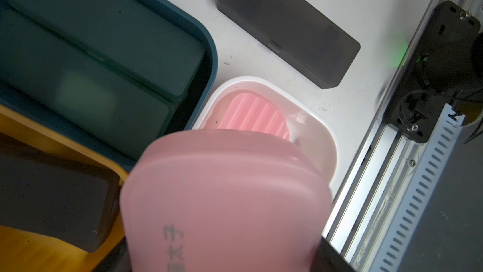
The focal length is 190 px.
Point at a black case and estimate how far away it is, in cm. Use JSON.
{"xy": [289, 20], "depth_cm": 25.2}
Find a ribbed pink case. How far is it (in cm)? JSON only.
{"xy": [250, 115], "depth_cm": 22.6}
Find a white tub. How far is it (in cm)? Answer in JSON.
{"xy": [327, 145], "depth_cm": 22.2}
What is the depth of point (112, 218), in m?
0.214
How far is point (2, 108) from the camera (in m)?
0.179
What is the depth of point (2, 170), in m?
0.189
